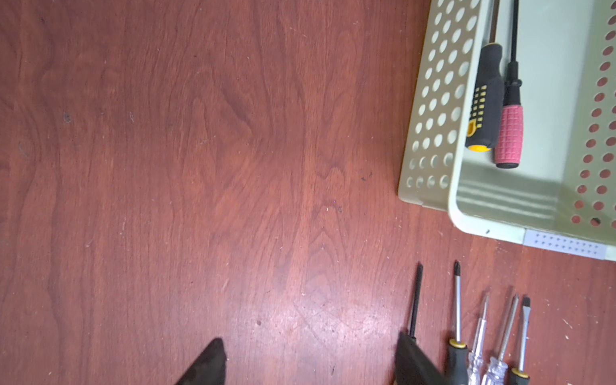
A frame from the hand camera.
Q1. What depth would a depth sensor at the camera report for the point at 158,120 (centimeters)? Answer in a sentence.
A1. It's about 21.6 centimeters away.

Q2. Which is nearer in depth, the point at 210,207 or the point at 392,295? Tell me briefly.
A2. Should be the point at 210,207.

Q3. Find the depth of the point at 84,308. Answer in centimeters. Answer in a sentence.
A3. The depth is 21.1 centimeters.

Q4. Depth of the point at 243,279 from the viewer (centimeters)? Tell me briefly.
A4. Roughly 23.3 centimeters.

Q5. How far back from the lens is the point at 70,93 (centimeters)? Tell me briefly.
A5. Close to 20.4 centimeters.

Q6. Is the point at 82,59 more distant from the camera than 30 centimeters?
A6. No

